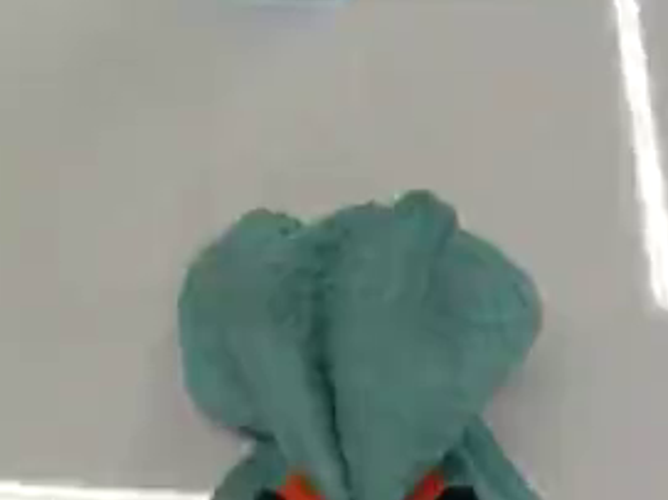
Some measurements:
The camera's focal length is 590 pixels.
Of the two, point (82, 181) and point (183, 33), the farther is point (183, 33).
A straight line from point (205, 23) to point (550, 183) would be 21.2 cm long.
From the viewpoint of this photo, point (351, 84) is 33.9 cm away.
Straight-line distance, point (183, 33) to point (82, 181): 10.8 cm.
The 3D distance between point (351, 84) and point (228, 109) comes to 6.7 cm.
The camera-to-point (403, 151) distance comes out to 31.5 cm.
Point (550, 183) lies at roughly 30.1 cm from the camera.
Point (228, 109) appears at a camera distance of 33.3 cm.
